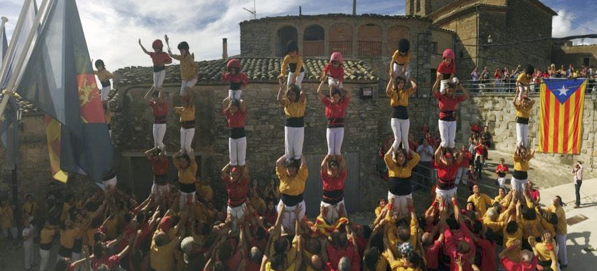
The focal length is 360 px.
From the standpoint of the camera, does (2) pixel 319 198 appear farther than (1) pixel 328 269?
Yes

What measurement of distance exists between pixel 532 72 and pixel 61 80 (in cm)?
923

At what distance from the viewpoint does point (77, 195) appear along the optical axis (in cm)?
1097

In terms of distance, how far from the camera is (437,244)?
6.53 m

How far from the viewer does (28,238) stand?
8.45 m

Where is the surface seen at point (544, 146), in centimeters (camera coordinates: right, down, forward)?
(735, 32, 1070)

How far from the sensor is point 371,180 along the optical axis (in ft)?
39.6

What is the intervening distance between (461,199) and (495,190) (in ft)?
3.66

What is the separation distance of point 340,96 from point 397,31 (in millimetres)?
15951

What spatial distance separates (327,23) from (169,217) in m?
16.9

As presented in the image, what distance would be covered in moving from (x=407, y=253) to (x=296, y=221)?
2.16 m

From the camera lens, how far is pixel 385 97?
19.1 m

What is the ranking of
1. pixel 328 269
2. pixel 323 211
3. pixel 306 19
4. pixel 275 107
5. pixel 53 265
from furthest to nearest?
pixel 306 19, pixel 275 107, pixel 53 265, pixel 323 211, pixel 328 269

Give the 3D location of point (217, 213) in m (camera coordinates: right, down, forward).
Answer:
(-1.95, 1.87, 8.65)

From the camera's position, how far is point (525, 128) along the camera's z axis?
779 centimetres

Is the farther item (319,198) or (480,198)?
(319,198)

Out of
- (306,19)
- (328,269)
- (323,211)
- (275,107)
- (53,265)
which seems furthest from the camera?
(306,19)

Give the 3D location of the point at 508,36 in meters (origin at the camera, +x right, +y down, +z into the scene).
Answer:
(13.93, -6.55, 23.83)

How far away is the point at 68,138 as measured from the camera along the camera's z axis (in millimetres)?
6680

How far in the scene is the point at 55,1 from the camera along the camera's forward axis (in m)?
6.16

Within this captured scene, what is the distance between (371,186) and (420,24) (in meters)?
13.5

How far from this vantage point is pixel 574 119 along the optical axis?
1041cm

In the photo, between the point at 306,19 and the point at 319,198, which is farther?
the point at 306,19
